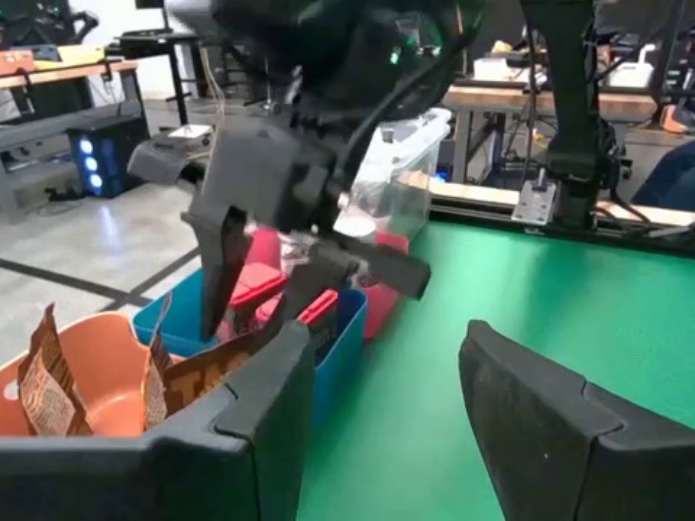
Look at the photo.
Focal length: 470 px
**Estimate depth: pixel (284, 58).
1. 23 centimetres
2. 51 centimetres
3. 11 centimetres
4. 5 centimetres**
1

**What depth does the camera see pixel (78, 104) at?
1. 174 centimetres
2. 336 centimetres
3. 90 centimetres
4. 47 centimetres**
2

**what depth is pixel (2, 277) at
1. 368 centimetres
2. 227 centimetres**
2

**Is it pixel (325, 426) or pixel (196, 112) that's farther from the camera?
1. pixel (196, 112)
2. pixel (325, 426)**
1

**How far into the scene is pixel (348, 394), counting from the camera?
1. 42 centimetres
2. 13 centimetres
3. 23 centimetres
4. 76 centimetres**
1

